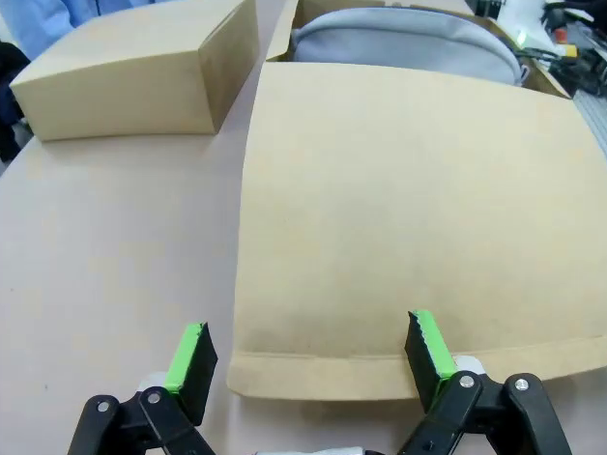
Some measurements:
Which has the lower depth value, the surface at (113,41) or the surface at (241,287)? The surface at (241,287)
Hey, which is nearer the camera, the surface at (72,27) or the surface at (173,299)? The surface at (173,299)
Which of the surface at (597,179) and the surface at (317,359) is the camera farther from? The surface at (597,179)
